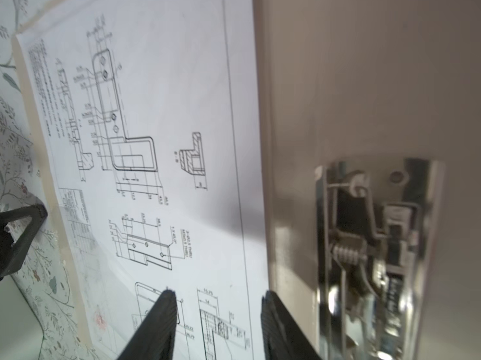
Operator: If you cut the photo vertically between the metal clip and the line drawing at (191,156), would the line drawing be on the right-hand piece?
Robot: no
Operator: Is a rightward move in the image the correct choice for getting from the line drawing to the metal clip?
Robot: yes
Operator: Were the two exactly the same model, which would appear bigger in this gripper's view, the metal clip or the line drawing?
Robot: the metal clip
